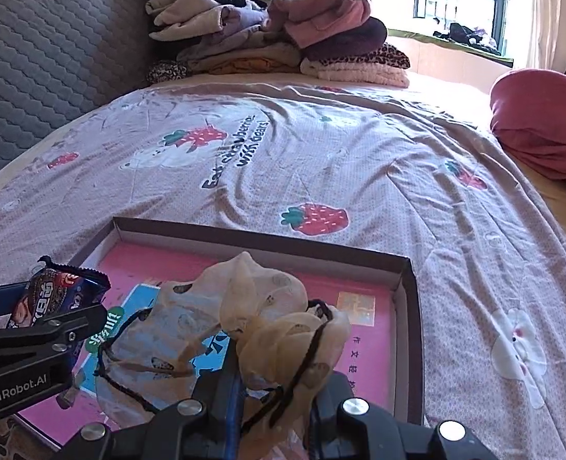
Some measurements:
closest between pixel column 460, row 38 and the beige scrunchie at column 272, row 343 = the beige scrunchie at column 272, row 343
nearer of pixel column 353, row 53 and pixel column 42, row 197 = pixel column 42, row 197
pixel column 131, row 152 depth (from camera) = 48.4 cm
